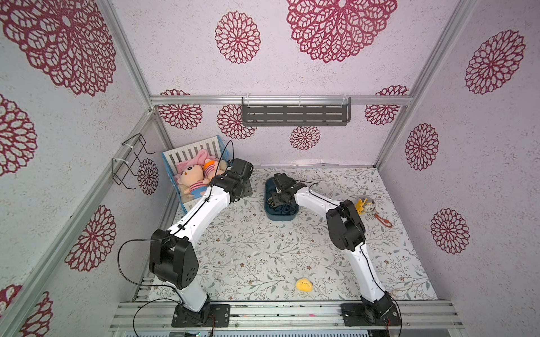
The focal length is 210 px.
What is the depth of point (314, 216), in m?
1.035
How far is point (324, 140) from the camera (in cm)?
118.5
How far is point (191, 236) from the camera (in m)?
0.467
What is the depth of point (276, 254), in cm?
90.6
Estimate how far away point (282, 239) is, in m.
0.952
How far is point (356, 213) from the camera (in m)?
0.632
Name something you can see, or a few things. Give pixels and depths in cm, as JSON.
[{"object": "red orange small tool", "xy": [384, 221], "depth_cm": 100.9}, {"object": "pink plush doll", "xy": [189, 173], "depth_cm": 98.5}]
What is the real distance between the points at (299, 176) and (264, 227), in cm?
38.9
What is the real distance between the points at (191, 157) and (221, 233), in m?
0.433
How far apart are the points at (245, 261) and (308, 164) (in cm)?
69.8
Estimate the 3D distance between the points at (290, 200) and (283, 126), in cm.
48.5
